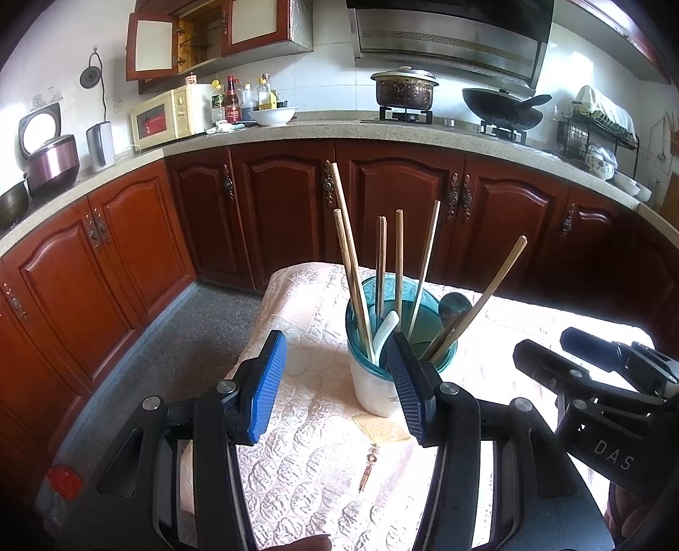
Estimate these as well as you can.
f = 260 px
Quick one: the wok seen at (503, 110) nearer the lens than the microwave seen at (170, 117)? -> yes
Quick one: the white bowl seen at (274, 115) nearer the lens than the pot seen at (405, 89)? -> no
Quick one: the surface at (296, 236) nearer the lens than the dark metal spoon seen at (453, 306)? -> no
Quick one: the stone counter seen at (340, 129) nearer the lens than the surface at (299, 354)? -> no
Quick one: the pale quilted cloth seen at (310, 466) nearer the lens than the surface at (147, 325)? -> yes
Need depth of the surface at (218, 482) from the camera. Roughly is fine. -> ~4 cm
